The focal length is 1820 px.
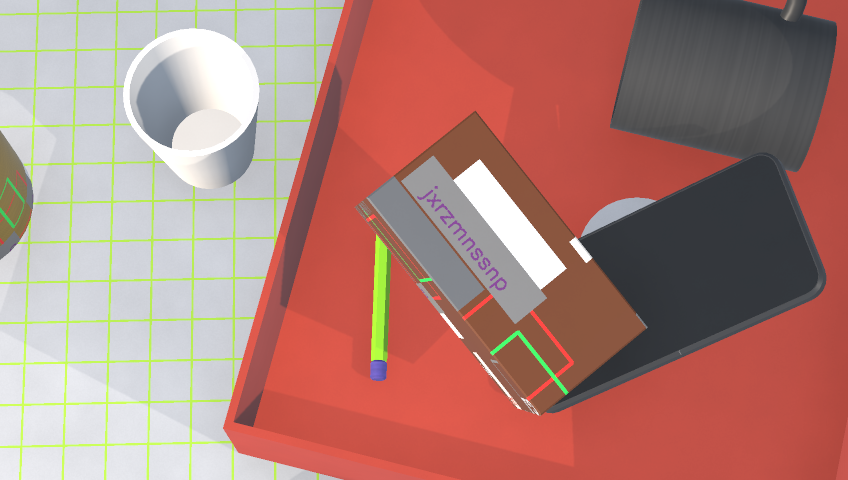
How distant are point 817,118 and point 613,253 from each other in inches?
4.72

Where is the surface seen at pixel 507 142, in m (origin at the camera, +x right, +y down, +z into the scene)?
(0.044, -0.052, 0.964)

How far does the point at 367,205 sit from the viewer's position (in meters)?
0.831

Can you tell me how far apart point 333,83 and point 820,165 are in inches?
10.35

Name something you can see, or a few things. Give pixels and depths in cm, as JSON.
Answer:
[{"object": "phone", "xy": [704, 266], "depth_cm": 88.1}, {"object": "cup", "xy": [195, 105], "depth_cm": 96.1}]

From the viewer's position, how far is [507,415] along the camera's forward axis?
0.924m

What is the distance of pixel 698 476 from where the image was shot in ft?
3.006

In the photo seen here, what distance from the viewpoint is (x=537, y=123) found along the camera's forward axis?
0.966 metres

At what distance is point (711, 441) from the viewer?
921mm

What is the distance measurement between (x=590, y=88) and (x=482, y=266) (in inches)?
7.53

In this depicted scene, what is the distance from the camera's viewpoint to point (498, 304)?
2.680 ft

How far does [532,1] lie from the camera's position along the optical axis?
3.232 feet

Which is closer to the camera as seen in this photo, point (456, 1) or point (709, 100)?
point (709, 100)

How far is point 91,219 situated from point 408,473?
9.20 inches

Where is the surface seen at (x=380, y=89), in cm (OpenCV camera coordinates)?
(-2.3, -8.1, 97.1)

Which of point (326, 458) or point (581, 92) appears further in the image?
point (581, 92)

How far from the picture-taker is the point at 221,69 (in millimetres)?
921

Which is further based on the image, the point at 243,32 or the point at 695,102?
the point at 243,32
